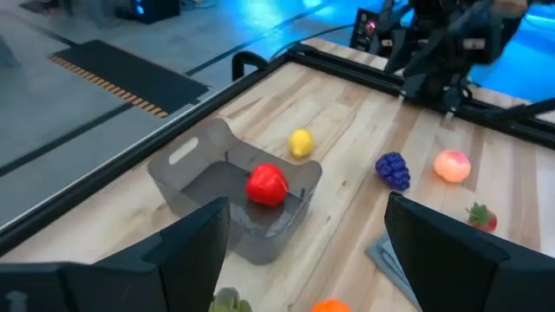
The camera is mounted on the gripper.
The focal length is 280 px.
- the red toy fruit at (266,183) real width: 6 cm
- the red toy fruit at (266,183) vs the lemon at (301,141) nearer: the red toy fruit
- the lemon at (301,141) aperture needed: 4 cm
